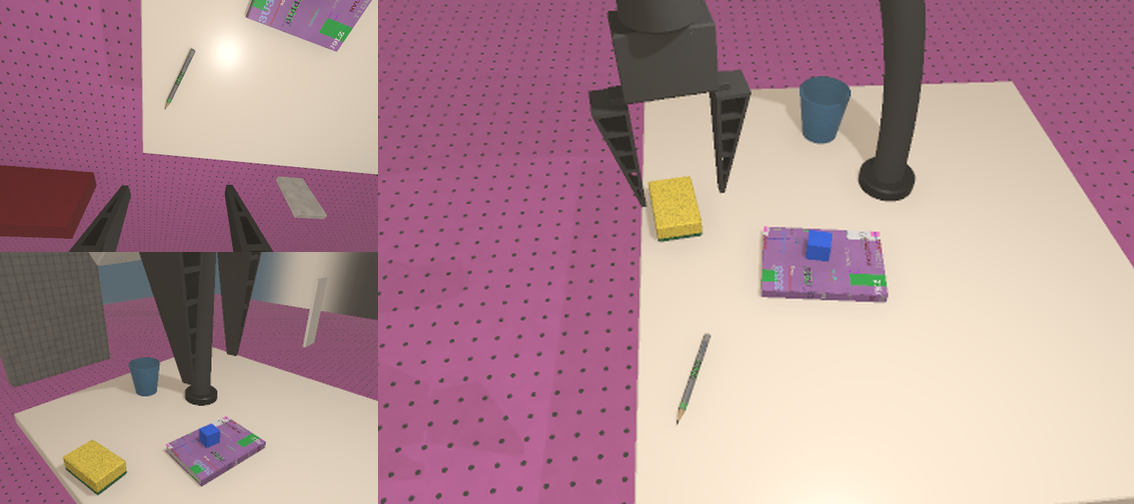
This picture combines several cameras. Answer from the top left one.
How far to the side of the end effector does the book lie?
Answer: 0.185 m to the right.
What's the depth to the pencil?
Answer: Approximately 0.359 m.
Advance the TCP 0.1 m along its approach direction: would it remain short of the book?
Answer: Yep.
